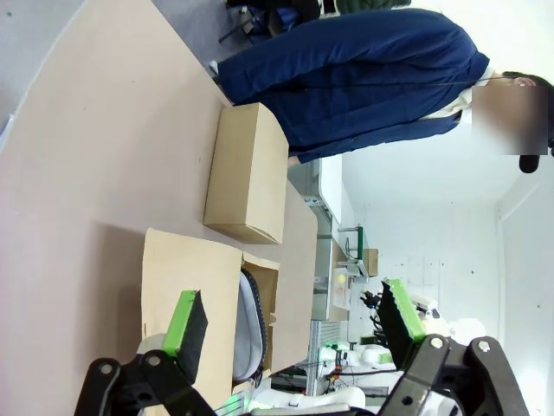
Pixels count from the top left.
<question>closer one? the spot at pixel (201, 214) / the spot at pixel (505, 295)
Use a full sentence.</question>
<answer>When the spot at pixel (201, 214) and the spot at pixel (505, 295) are compared by distance to the camera, the closer is the spot at pixel (201, 214).</answer>
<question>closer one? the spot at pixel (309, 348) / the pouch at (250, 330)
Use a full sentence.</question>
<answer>When the spot at pixel (309, 348) and the pouch at (250, 330) are compared by distance to the camera, the closer is the pouch at (250, 330).</answer>
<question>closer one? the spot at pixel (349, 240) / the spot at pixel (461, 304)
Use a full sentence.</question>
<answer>When the spot at pixel (349, 240) and the spot at pixel (461, 304) are compared by distance to the camera, the closer is the spot at pixel (349, 240).</answer>
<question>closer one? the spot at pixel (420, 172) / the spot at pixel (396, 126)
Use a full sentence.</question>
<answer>When the spot at pixel (420, 172) and the spot at pixel (396, 126) are compared by distance to the camera, the closer is the spot at pixel (396, 126).</answer>
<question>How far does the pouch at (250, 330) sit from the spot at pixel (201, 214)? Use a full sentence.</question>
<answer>The distance of the spot at pixel (201, 214) from the pouch at (250, 330) is about 0.22 meters.</answer>
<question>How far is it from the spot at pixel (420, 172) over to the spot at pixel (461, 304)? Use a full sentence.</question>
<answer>The Euclidean distance from the spot at pixel (420, 172) to the spot at pixel (461, 304) measures 1.56 meters.</answer>
